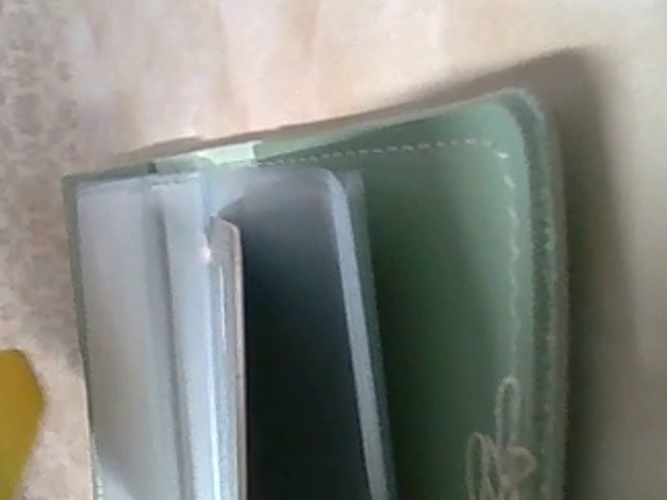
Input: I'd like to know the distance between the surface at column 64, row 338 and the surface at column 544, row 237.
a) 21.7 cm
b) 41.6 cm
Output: a) 21.7 cm
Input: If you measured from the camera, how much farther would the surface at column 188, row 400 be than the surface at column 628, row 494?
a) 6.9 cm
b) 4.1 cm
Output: a) 6.9 cm
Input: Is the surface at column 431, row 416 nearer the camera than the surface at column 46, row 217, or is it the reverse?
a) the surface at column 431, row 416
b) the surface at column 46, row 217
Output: a) the surface at column 431, row 416
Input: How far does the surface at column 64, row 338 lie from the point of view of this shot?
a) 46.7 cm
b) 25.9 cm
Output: b) 25.9 cm
